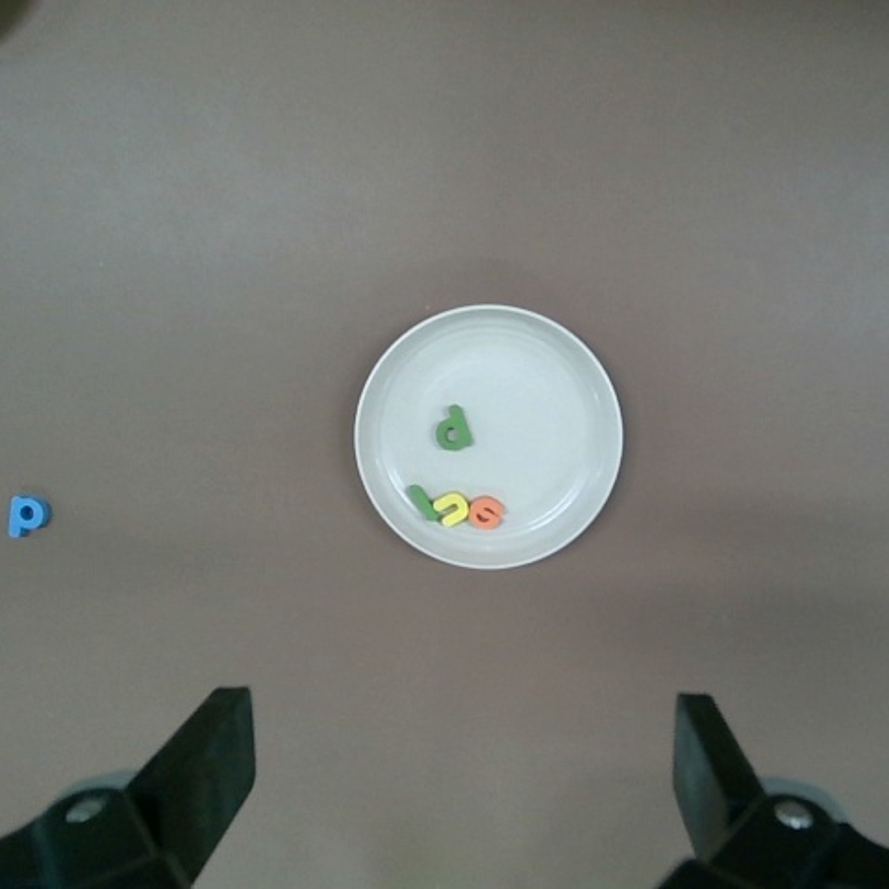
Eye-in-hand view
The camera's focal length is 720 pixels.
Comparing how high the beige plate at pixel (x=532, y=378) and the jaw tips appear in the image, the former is higher.
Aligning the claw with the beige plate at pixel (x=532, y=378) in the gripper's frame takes 26mm right and 67mm up.
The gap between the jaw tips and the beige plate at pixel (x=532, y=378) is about 396mm.
